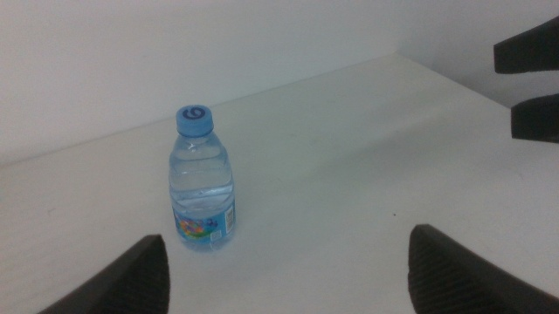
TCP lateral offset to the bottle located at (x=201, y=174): 7.7 centimeters to the left
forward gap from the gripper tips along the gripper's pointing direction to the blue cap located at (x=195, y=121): 23.8 centimeters
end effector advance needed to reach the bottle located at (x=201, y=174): 24.2 centimeters
